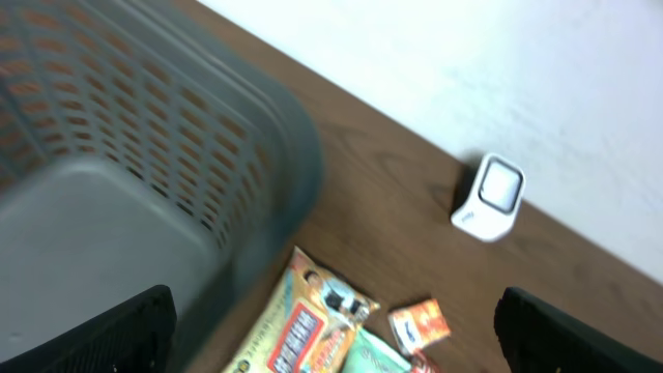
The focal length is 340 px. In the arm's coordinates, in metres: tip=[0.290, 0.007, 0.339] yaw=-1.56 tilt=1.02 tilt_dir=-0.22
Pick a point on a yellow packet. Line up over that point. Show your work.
Yellow packet: pixel (300, 338)
Where the gripper would land: (223, 359)
Error right in the picture ≈ 0.080 m
Error up in the picture ≈ 0.023 m
Picture right, in the arm's axes = (cos(yaw), sin(yaw)) = (cos(-1.56), sin(-1.56)) = (0.011, -1.000)
Picture up, in the arm's axes = (-sin(yaw), cos(yaw)) = (1.000, 0.011)
Move = error right × picture right + error up × picture up = 0.080 × (0.011, -1.000) + 0.023 × (1.000, 0.011) = (0.024, -0.080) m
Goal = tip + move = (0.290, 0.007) + (0.024, -0.080) = (0.314, -0.073) m
Distance to move = √(0.024² + (-0.080)²) = 0.084 m
Lined up to begin with (within 0.02 m)? 0.084 ≥ 0.02, so no
